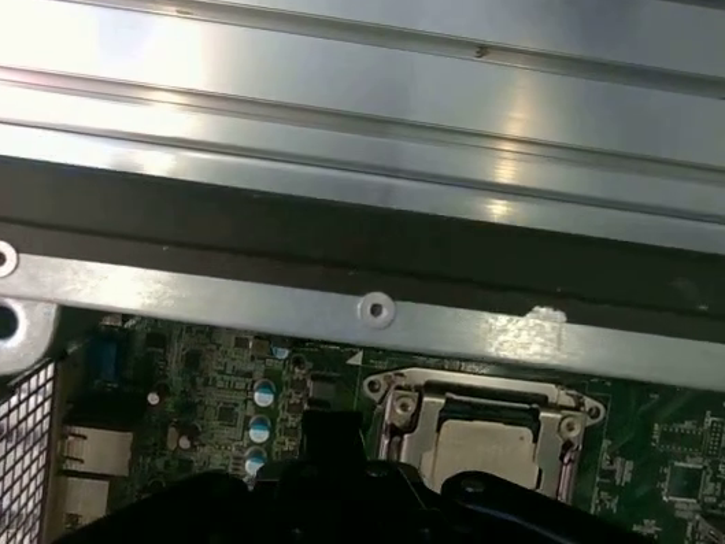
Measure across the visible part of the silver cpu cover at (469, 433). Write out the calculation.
Physical size ≈ 8.6 cm
Endpoints: (376, 423), (581, 445)
Apparent size = sqrt((581 - 376)^2 + (445 - 423)^2) = 206 px
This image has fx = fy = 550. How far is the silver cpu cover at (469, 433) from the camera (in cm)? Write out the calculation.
Distance = focal length * physical size / apparent size = 550 * 8.6 / 206 = 23.0 cm
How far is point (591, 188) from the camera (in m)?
0.247
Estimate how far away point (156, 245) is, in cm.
7.1
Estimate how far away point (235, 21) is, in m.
0.239
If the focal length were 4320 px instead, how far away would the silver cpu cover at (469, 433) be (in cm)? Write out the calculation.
Distance = focal length * physical size / apparent size = 4320 * 8.6 / 206 = 180.3 cm
